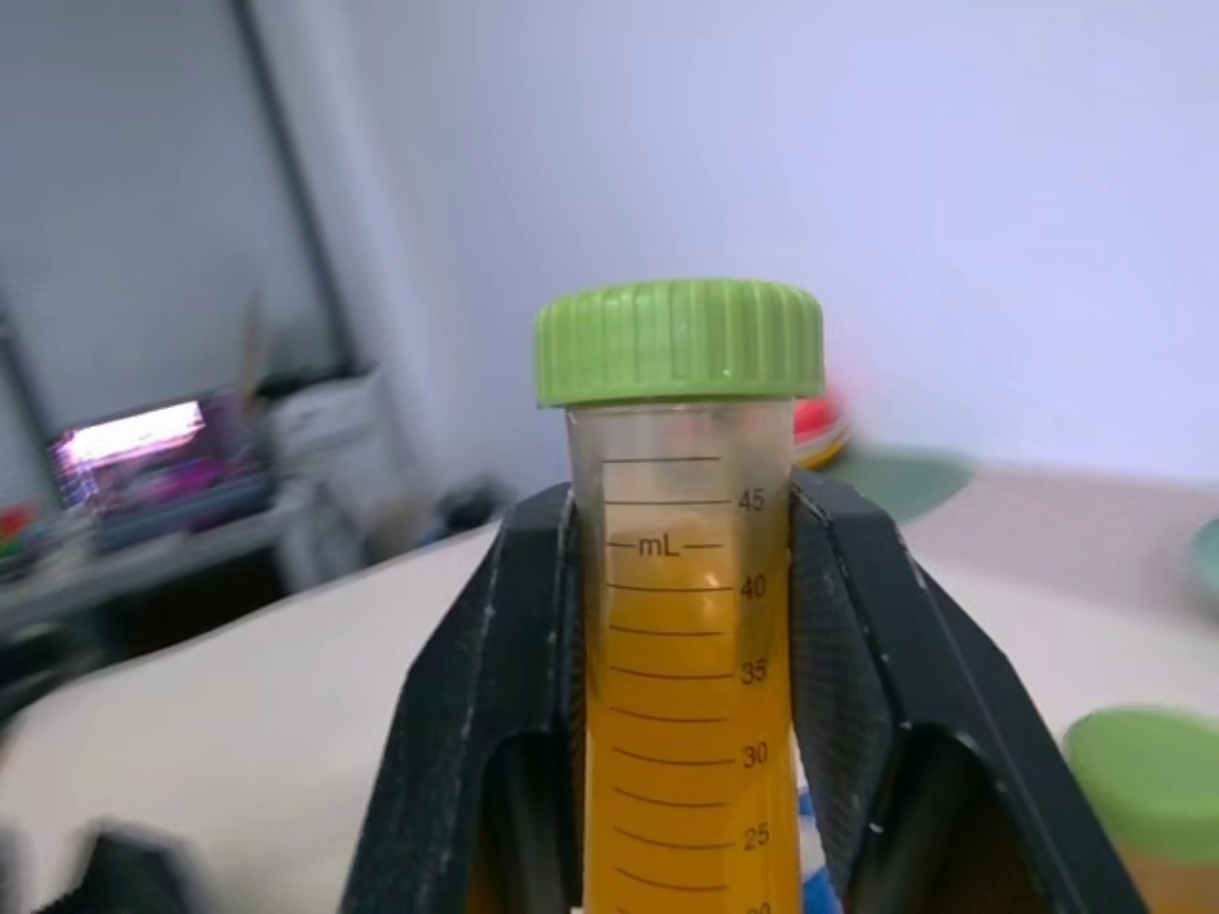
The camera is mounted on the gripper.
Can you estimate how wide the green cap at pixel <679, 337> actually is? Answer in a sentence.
Edge to edge, the green cap at pixel <679, 337> spans 11 millimeters.
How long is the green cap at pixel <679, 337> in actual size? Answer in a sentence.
The length of the green cap at pixel <679, 337> is about 31 millimeters.
